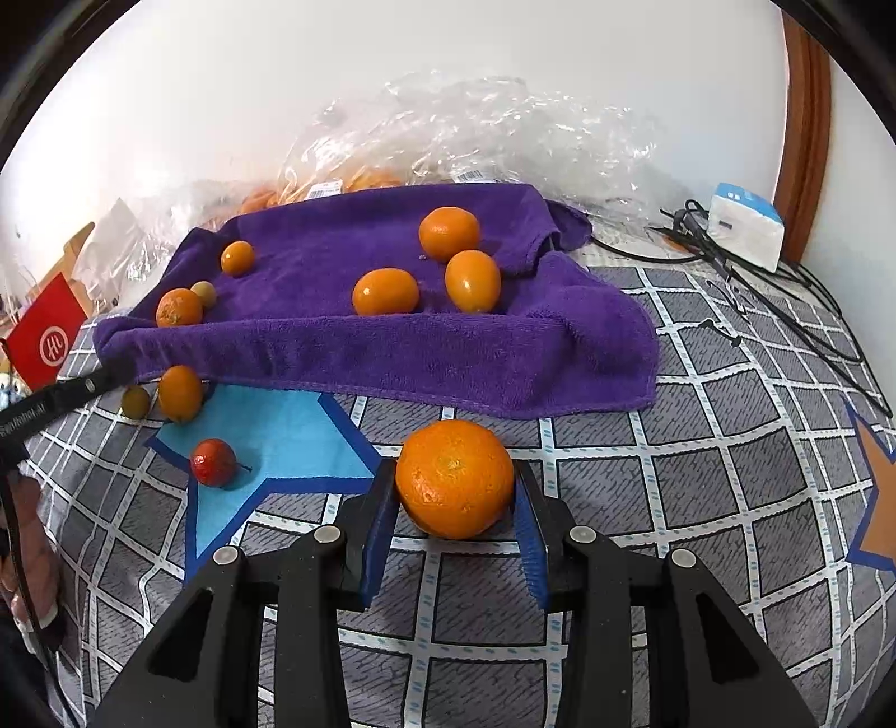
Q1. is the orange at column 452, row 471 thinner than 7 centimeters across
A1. Yep

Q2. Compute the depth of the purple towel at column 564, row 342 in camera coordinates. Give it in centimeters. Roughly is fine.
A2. 13 centimeters

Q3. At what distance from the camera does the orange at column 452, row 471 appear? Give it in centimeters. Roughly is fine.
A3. 10 centimeters

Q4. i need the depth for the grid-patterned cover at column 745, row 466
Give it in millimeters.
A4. 110 millimeters

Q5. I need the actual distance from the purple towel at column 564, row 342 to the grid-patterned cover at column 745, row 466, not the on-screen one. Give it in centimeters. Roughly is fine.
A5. 10 centimeters

